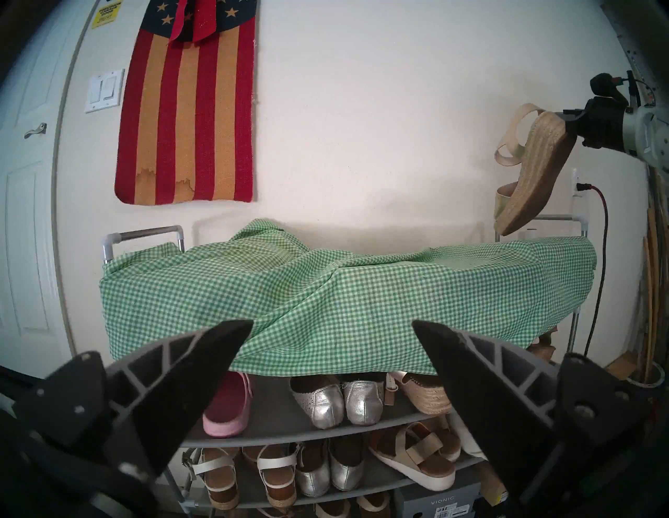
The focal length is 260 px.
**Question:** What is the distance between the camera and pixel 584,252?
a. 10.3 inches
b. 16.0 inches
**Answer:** b

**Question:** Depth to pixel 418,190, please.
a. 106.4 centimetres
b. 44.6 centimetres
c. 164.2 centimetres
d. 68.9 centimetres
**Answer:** d

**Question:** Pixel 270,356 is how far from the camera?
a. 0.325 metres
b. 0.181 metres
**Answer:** a

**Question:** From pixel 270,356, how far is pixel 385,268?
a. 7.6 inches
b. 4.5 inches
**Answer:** a

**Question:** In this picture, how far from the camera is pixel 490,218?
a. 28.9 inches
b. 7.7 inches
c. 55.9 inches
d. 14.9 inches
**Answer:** a

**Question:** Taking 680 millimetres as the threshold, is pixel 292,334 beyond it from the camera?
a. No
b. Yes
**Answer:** a

